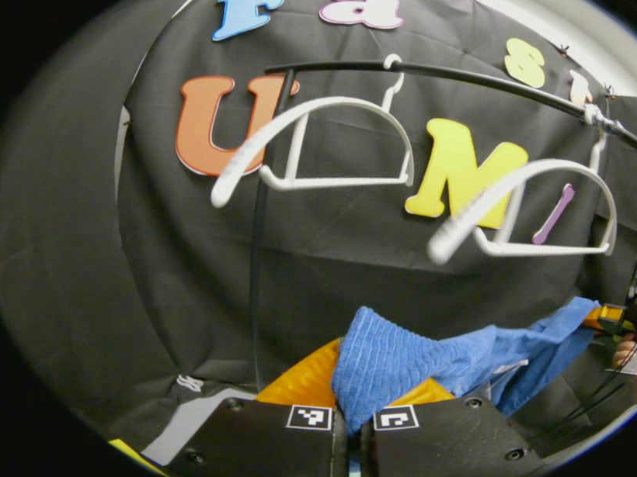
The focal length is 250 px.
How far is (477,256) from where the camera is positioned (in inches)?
23.66

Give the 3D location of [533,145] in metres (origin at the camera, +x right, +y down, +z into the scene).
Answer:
(0.609, -0.312, 0.466)

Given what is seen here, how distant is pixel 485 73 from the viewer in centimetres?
40.8

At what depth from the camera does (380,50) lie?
0.411 metres

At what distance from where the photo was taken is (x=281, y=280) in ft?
2.104

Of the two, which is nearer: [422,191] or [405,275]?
[422,191]

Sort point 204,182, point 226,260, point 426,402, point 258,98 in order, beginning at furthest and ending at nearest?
point 226,260, point 204,182, point 258,98, point 426,402

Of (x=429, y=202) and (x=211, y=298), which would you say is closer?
(x=429, y=202)

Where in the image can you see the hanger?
(527, 209)

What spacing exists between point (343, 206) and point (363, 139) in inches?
6.94

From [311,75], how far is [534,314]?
3.739 feet

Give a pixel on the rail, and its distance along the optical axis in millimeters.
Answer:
[483, 81], 157 millimeters

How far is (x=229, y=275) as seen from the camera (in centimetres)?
65.4

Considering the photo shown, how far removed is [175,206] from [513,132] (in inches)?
36.95

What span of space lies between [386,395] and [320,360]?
0.135ft

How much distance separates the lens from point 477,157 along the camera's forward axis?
0.507 m

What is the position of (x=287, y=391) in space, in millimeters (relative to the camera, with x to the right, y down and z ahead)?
(-16, 73, 86)

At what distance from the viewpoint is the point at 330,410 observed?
6.6 centimetres

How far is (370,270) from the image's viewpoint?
24.51 inches
